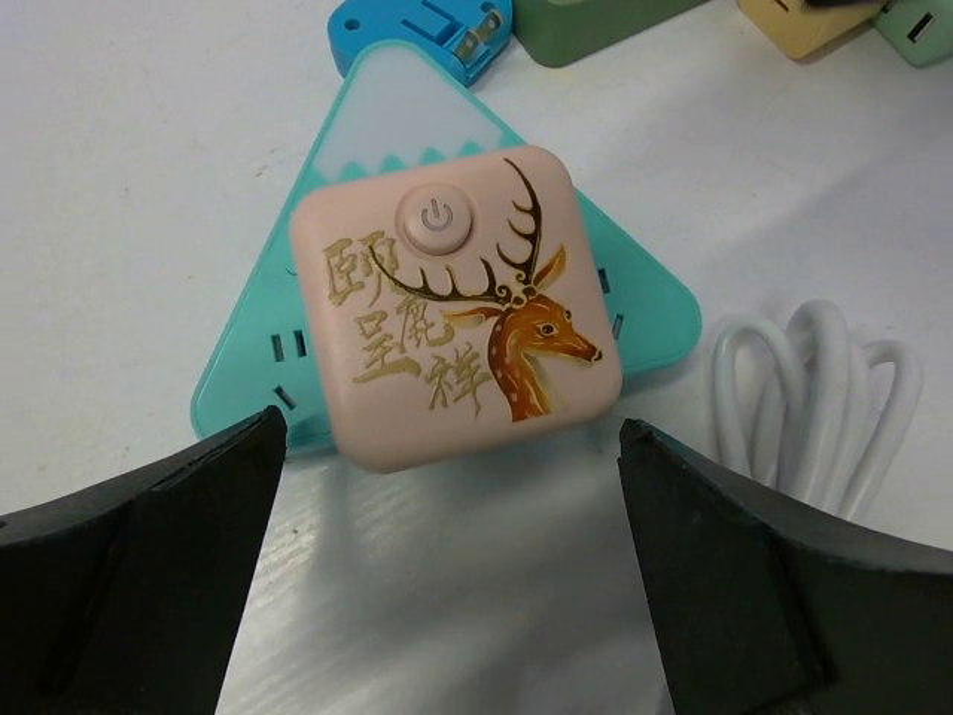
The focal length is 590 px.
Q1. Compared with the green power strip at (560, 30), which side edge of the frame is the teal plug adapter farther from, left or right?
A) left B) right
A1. A

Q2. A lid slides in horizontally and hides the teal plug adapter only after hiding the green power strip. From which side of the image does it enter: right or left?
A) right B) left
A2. B

